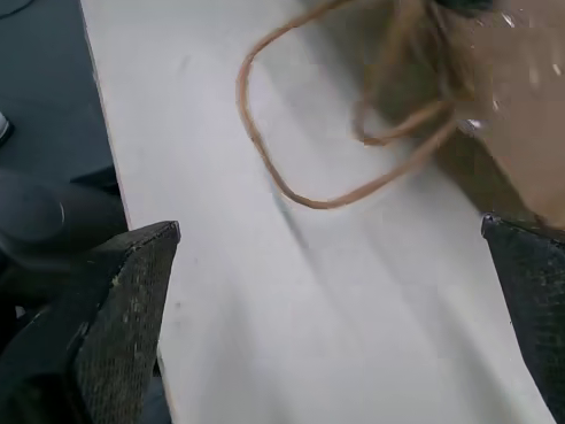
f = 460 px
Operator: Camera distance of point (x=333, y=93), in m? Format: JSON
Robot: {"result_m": 0.210}
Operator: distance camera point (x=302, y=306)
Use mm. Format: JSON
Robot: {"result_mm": 170}
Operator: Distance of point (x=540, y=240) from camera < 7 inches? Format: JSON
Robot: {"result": true}
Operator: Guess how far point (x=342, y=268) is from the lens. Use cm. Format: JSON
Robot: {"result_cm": 17.5}
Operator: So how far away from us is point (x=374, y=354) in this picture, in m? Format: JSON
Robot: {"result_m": 0.160}
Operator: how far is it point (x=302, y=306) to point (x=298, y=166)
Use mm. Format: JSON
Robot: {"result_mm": 59}
